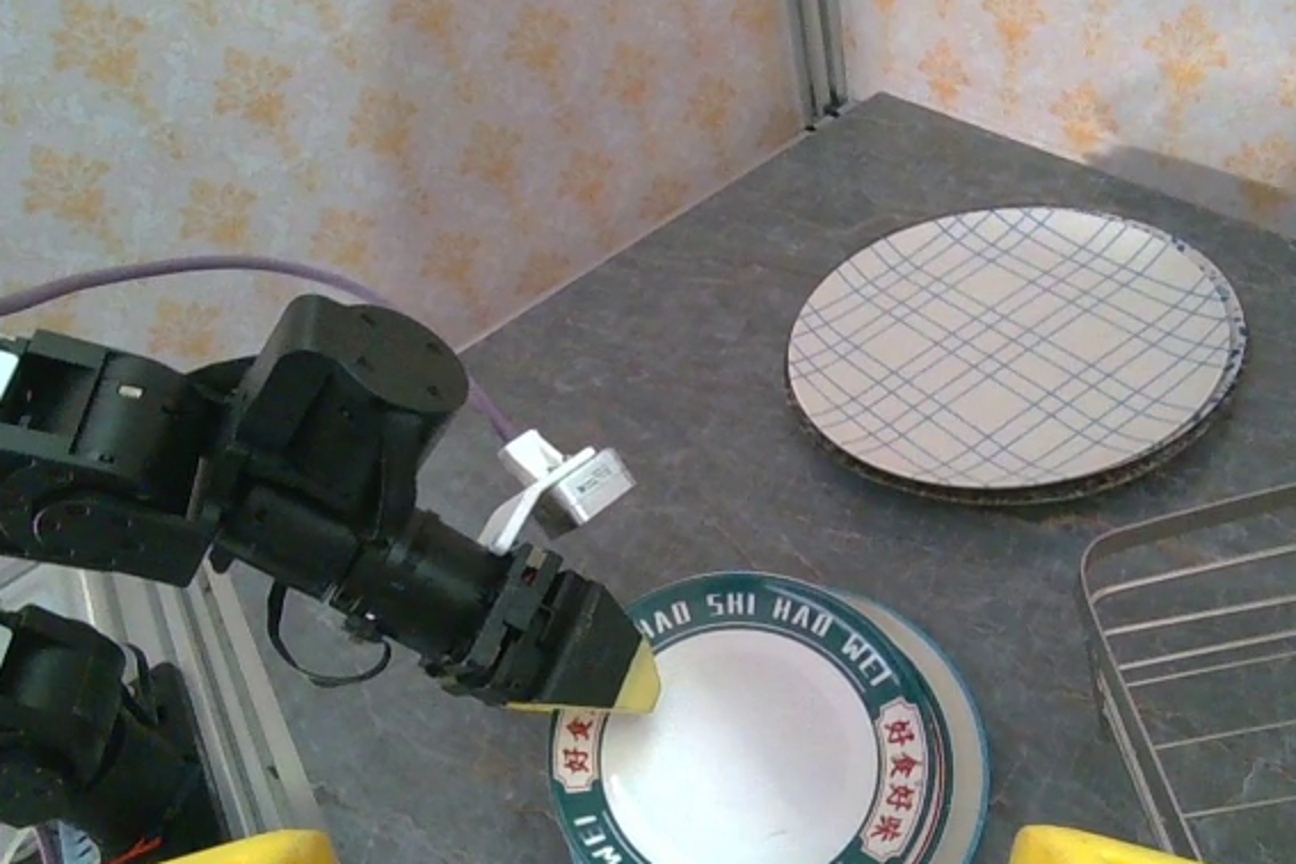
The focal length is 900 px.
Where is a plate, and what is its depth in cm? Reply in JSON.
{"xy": [1020, 353], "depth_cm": 54.3}
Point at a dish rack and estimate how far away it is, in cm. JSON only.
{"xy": [1235, 611], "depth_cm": 43.6}
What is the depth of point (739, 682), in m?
0.447
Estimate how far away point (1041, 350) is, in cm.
54.0
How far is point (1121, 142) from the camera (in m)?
0.646
